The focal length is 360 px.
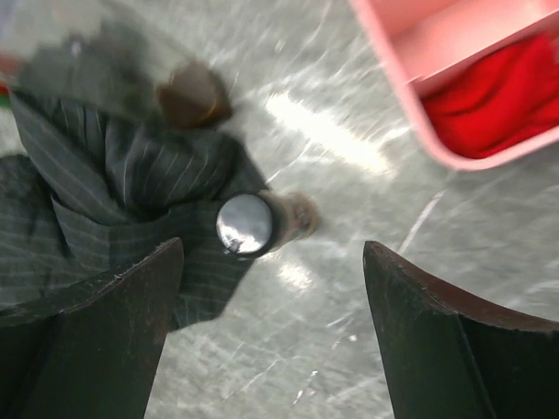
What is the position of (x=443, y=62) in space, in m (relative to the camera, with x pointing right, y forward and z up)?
(0.123, 0.266, 0.111)

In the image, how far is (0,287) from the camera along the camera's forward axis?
272 millimetres

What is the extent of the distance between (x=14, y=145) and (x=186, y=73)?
27.5 centimetres

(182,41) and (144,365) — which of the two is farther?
(182,41)

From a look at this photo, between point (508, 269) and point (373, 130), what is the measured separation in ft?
0.474

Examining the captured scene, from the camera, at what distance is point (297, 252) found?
0.312 metres

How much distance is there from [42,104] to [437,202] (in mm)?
325

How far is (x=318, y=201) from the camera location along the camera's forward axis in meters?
0.305

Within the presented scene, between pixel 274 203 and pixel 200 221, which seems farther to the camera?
pixel 200 221

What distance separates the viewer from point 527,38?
8.11 inches

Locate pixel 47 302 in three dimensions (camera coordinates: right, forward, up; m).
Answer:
(-0.055, 0.085, -0.022)

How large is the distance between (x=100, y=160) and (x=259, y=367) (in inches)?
8.75

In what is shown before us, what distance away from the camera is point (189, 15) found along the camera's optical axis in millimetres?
341

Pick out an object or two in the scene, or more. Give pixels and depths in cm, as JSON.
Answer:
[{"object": "black-lidded spice jar", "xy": [250, 224], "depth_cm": 21.0}]

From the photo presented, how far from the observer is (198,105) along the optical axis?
0.298 m

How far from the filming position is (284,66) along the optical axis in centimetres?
31.2

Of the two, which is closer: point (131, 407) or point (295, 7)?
point (131, 407)

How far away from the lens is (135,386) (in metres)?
0.105
